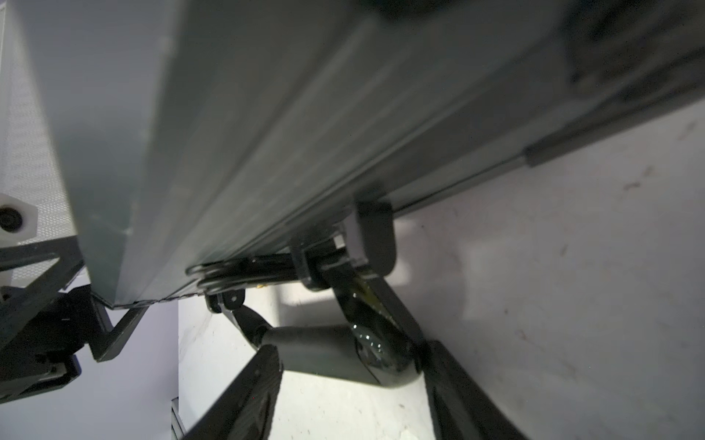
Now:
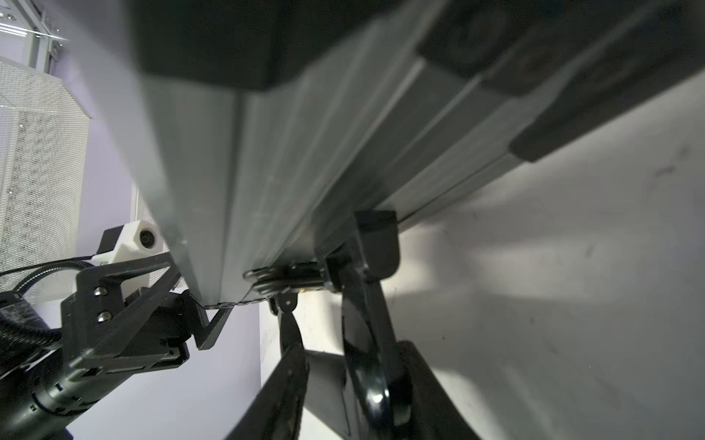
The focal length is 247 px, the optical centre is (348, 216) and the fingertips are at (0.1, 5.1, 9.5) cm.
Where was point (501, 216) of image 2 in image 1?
[481, 215]
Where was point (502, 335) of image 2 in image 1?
[478, 326]
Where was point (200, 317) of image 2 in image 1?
[99, 321]
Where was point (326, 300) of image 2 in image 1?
[276, 293]
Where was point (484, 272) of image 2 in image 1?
[463, 267]
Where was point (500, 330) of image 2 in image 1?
[476, 321]
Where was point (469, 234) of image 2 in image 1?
[448, 230]
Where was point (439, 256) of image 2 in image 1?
[416, 251]
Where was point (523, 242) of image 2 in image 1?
[501, 239]
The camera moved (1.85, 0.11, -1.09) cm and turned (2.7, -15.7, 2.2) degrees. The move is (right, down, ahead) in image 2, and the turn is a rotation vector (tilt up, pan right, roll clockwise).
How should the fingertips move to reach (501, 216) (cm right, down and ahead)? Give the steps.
Match in image 1: (481, 215)
Lens distortion: small
Corrected for the turn = (481, 215) rotated by (-2.7, 15.7, -2.2) degrees = (587, 220)
Disparity in x = 587 - 501 = 86 px
Pixels from centre = 587 - 348 = 239 px
Depth = (focal length * move right - pixels from centre * move ahead) / disparity = (247 * 1.85 - 239 * (-1.09)) / 86 = (456.95 - (-260.51)) / 86 = 717.46 / 86 = 8.3 cm
Right of the camera = (x - centre x) * depth / focal length = (501 - 348) * 8.3 / 247 = 5.1 cm
Down from the camera = (y - centre y) * depth / focal length = (216 - 216) * 8.3 / 247 = 0.0 cm
From the fingertips = (right, down, depth) - fingertips = (5.1, 0.0, 8.3) - (0.1, 5.1, 9.5) = (5.0, -5.1, -1.2) cm
Between the fingers? no
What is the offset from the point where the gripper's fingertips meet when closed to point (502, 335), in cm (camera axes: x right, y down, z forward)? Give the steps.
Match in image 1: (478, 326)
Lens distortion: small
Corrected for the turn = (478, 326) rotated by (-2.7, 15.7, -2.2) degrees = (593, 359)
Disparity in x = 593 - 502 = 91 px
Pixels from centre = 593 - 348 = 245 px
Depth = (focal length * move right - pixels from centre * move ahead) / disparity = (247 * 1.85 - 245 * (-1.09)) / 91 = (456.95 - (-267.05)) / 91 = 724 / 91 = 8.0 cm
Right of the camera: about 5.0 cm
Down from the camera: about 3.6 cm
From the fingertips = (right, down, depth) - fingertips = (5.0, 3.6, 8.0) - (0.1, 5.1, 9.5) = (4.9, -1.5, -1.5) cm
Between the fingers? no
